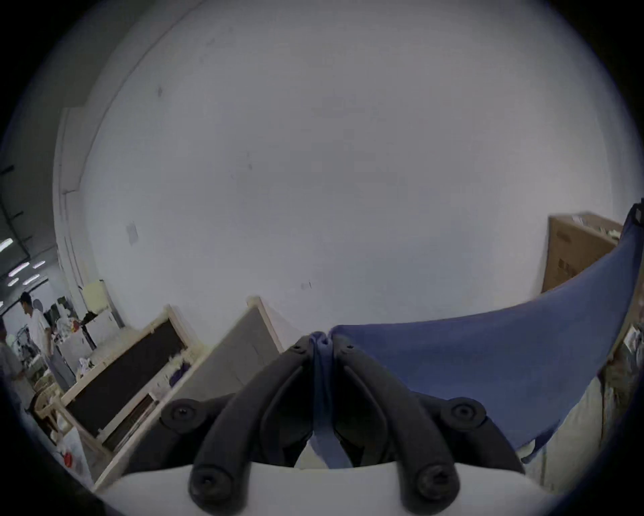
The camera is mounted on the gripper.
Question: Between the surface at 168,334 and the surface at 486,284, what's closest to the camera?
Answer: The surface at 486,284 sits closer.

Question: From where this photo was taken, how far away is the surface at 221,328?
Answer: Somewhere near 107.4 centimeters.

Question: Let me know the depth of the surface at 338,285.
Answer: Depth: 79.0 centimeters.

Question: Let me know the depth of the surface at 239,146.
Answer: The surface at 239,146 sits about 66.3 centimeters away.

Question: At what distance from the camera does the surface at 396,281 appear?
Answer: I'd say 73.0 centimeters.

Question: Judging from the image, how far is the surface at 486,284 from the surface at 239,146?
Answer: Somewhere around 122.4 centimeters.

Question: depth of the surface at 252,231
Answer: Roughly 78.9 centimeters.

